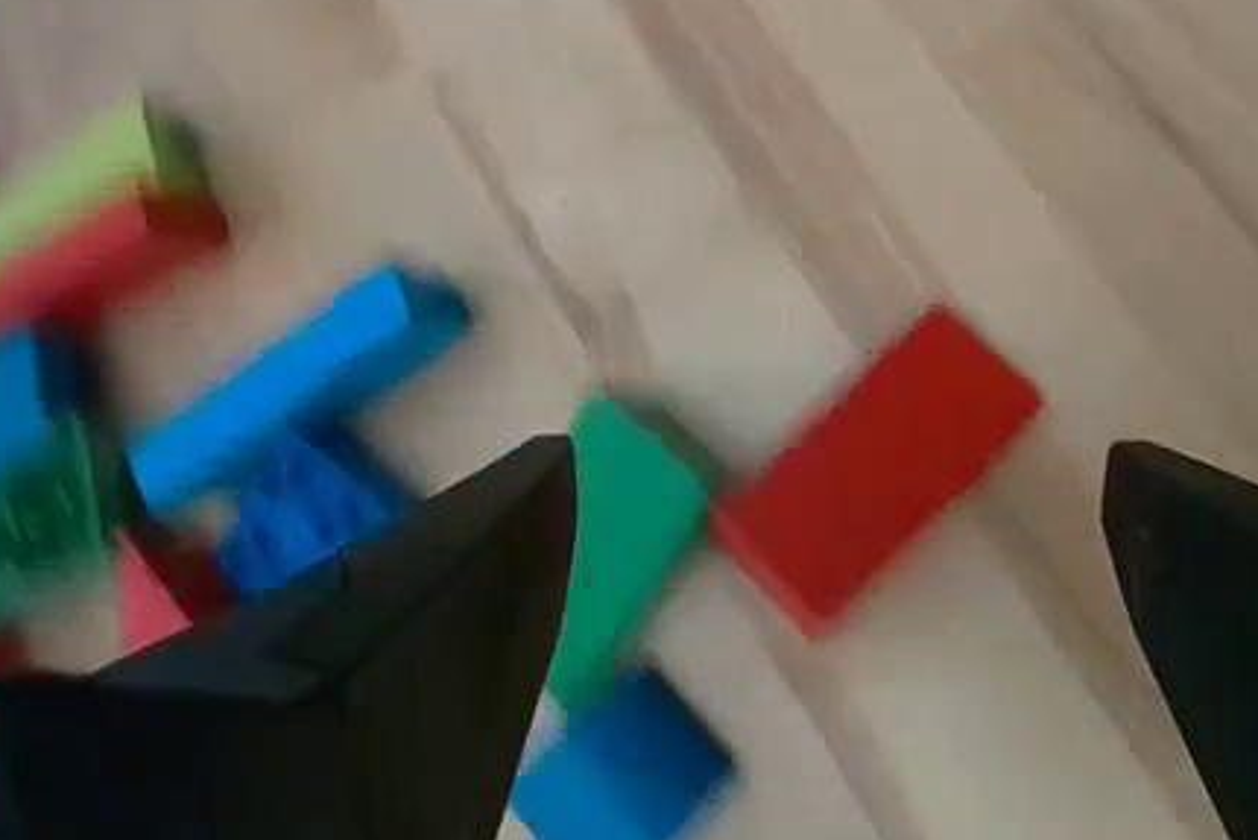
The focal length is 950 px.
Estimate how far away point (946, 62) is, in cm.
18.9
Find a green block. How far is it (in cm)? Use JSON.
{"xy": [621, 540], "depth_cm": 17.6}
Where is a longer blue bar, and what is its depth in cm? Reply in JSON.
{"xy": [296, 387], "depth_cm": 19.3}
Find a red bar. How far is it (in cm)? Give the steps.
Position in the image: (876, 463)
Edges: (760, 579), (994, 349)
Span in the image = √((994 - 760)² + (579 - 349)²) = 328 px
Physical span ≈ 5.9 cm
Depth = focal length × physical span / span in the image = 950 × 5.9 / 328 = 17.1 cm
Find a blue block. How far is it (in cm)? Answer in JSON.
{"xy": [621, 765], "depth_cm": 17.0}
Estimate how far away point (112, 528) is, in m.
0.207
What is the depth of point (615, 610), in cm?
17.5
